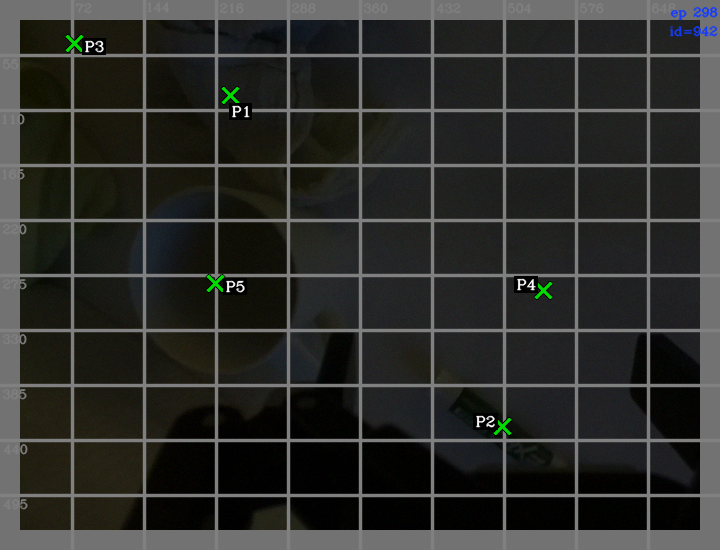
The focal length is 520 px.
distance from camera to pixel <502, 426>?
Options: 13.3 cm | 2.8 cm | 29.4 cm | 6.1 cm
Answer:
29.4 cm
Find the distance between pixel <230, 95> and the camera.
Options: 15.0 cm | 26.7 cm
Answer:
26.7 cm
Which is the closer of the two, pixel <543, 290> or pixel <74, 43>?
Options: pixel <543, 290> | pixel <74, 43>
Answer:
pixel <543, 290>
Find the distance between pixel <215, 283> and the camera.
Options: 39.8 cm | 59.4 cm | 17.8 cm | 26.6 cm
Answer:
26.6 cm
